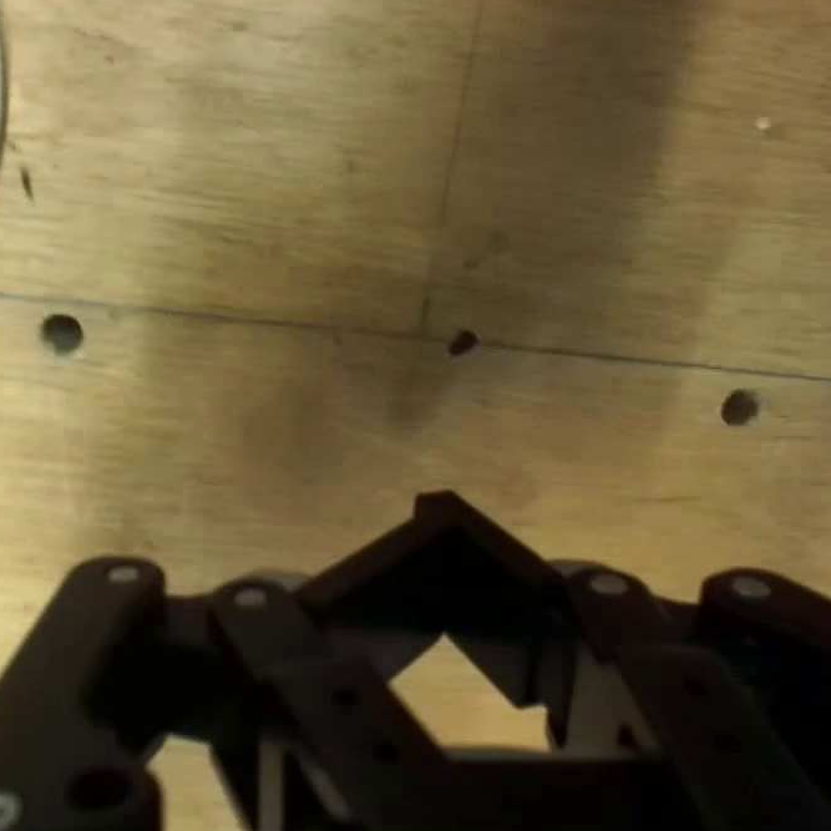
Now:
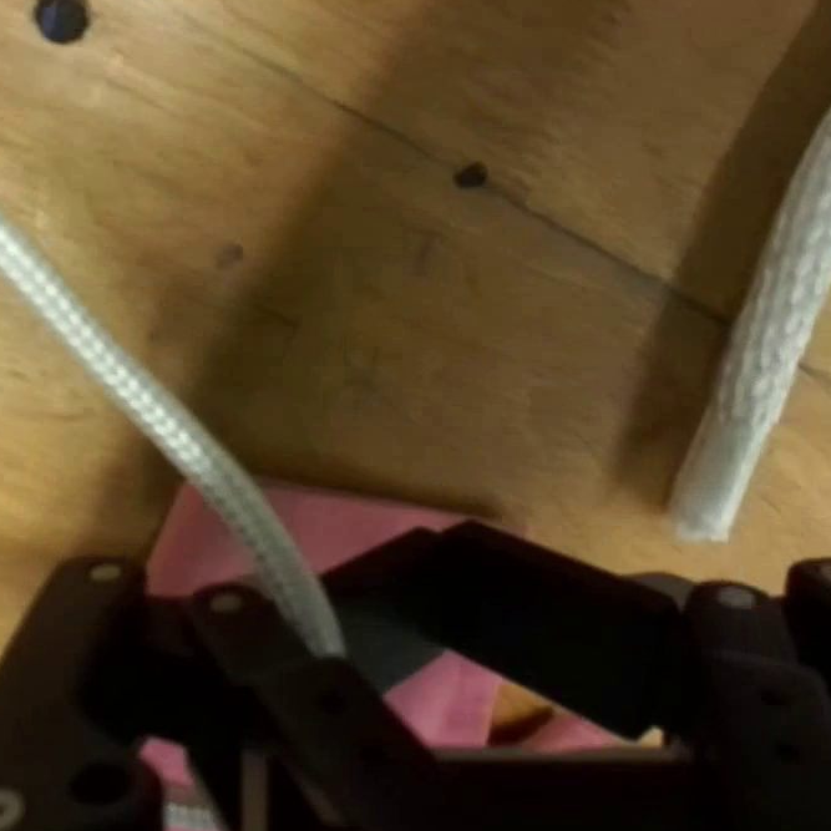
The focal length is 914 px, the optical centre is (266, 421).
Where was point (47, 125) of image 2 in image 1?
[738, 479]
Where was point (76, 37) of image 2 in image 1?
[751, 421]
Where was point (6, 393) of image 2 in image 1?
hidden
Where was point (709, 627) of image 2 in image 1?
on the gripper
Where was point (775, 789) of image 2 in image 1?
on the gripper
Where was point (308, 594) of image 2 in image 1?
on the gripper
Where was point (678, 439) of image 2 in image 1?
out of view
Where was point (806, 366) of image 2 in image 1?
out of view
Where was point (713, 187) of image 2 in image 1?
out of view
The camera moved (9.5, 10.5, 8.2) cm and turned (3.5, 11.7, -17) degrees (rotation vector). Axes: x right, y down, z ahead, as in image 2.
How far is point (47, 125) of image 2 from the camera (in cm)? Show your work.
Same point in image 1: (738, 479)
Lens distortion: small
With the camera's turn undone = (738, 479) rotated by (-3.5, -11.7, 17) degrees = (485, 629)
Parallax in y = 629 - 125 = 504 px
Pixels from centre = 629 - 421 = 208 px
Depth = (focal length * move down - pixels from centre * move ahead) / parallax = (914 * 10.5 - 208 * 8.2) / 504 = (9597 - 1705.6) / 504 = 7891.4 / 504 = 15.7 cm
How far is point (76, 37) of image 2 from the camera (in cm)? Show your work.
Same point in image 1: (751, 421)
Lens distortion: small
With the camera's turn undone = (751, 421) rotated by (-3.5, -11.7, 17) degrees = (510, 579)
Parallax in y = 579 - 37 = 542 px
Pixels from centre = 579 - 421 = 158 px
Depth = (focal length * move down - pixels from centre * move ahead) / parallax = (914 * 10.5 - 158 * 8.2) / 542 = (9597 - 1295.6) / 542 = 8301.4 / 542 = 15.3 cm
